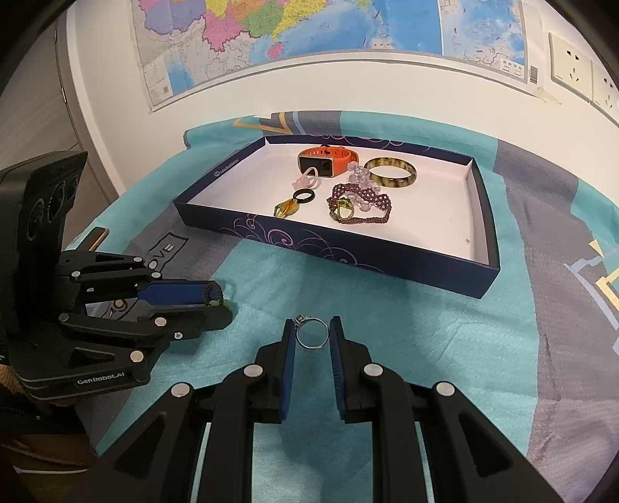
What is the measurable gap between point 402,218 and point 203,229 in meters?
0.195

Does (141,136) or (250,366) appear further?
(141,136)

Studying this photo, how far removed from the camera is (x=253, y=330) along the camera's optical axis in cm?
14.5

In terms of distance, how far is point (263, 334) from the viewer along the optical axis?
14.3cm

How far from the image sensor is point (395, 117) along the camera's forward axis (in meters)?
0.295

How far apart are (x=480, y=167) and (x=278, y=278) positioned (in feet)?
1.085

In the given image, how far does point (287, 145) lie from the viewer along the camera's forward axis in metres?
0.314

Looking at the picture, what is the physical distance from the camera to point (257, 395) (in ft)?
0.230

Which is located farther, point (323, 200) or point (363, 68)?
point (363, 68)

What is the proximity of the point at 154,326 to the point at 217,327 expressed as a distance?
0.153 feet

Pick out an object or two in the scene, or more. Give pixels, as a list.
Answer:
- cord ring (214,296)
- thin silver ring (311,333)
- map (293,35)

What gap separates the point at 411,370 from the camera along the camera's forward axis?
0.113 metres

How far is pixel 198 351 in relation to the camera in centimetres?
13.8

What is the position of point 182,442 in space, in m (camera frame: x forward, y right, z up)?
(0.047, -0.037, -0.050)

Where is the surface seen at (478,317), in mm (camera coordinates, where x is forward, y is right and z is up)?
(124, 109, -32)

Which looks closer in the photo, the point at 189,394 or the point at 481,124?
the point at 189,394

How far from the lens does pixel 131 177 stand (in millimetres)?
869

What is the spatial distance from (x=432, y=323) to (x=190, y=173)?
16.15 inches
